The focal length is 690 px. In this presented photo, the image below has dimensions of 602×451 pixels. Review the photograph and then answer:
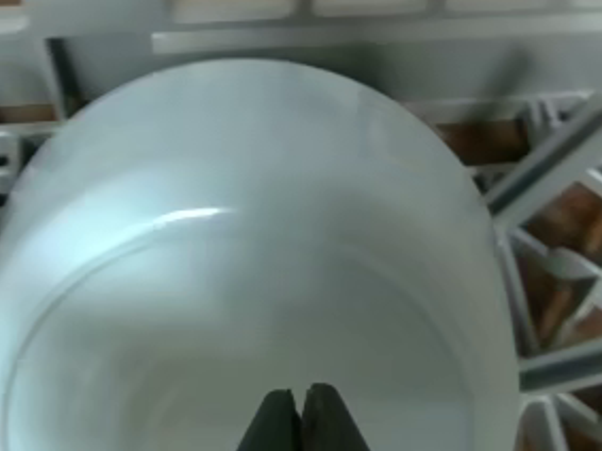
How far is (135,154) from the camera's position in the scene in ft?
0.39

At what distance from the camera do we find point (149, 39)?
0.19 metres

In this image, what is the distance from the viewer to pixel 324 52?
20.8 cm

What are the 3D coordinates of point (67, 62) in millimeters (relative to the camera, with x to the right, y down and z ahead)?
(-68, -47, 196)

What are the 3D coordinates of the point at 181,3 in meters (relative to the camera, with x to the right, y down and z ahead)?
(-0.033, -0.061, 0.186)

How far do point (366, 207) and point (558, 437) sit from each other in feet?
0.43

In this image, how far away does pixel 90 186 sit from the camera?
0.378 feet

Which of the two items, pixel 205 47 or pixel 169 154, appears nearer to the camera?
pixel 169 154

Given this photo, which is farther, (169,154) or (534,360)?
(534,360)

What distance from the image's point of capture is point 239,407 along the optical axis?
0.12m

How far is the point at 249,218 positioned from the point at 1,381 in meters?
0.05

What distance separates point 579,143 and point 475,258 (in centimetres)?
7.5

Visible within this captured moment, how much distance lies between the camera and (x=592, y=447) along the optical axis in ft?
0.70

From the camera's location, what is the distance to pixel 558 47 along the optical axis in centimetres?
22.5

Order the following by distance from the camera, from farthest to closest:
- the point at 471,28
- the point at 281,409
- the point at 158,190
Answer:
the point at 471,28, the point at 158,190, the point at 281,409

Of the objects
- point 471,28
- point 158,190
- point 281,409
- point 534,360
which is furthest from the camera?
point 471,28

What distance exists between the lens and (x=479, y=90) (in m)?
0.24

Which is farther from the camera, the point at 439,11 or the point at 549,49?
the point at 549,49

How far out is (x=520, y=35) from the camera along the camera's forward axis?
0.703 feet

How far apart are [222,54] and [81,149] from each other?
0.09m

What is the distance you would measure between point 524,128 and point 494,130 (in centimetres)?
1.2

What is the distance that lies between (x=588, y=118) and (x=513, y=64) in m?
0.06

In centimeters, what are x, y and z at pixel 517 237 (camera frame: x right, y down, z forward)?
(7.1, 0.4, 22.9)
